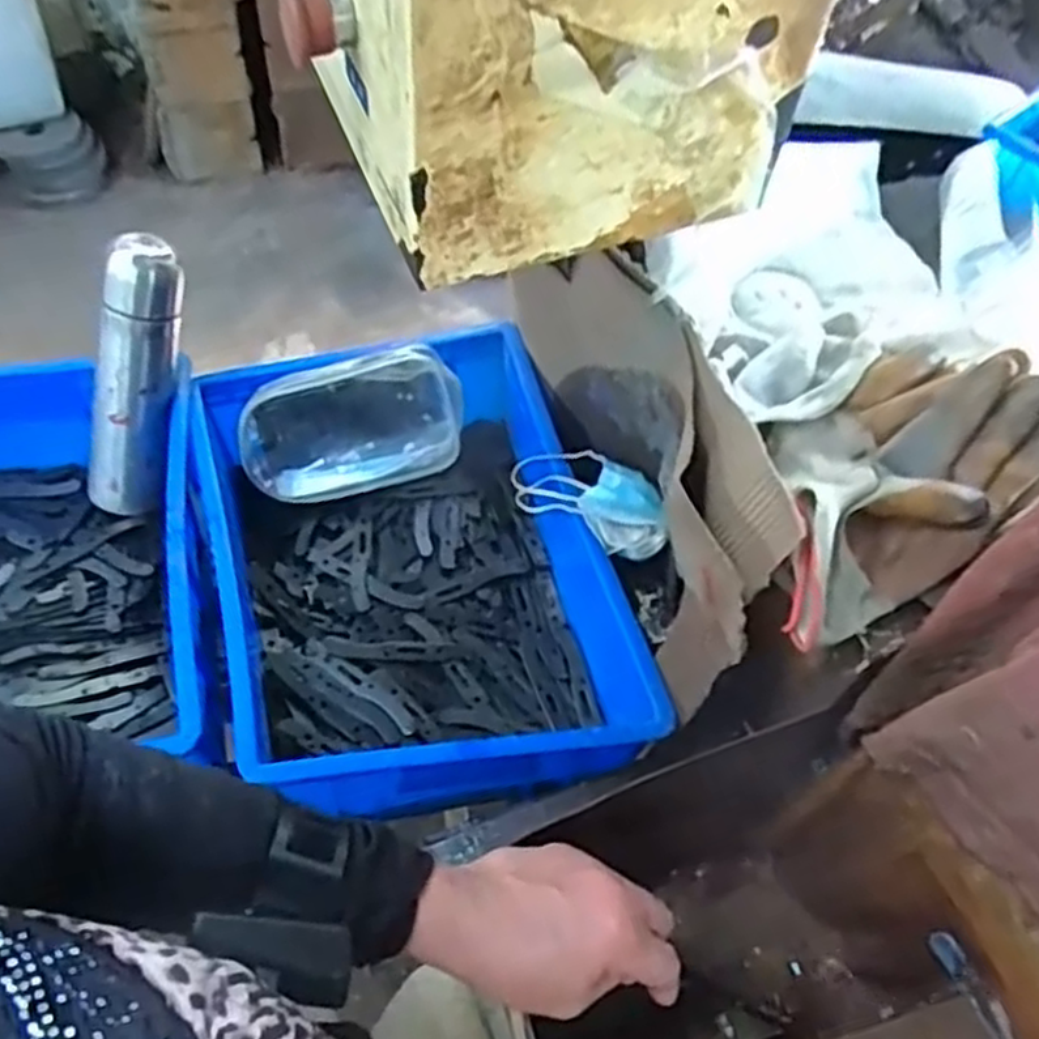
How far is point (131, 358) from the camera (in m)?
0.753
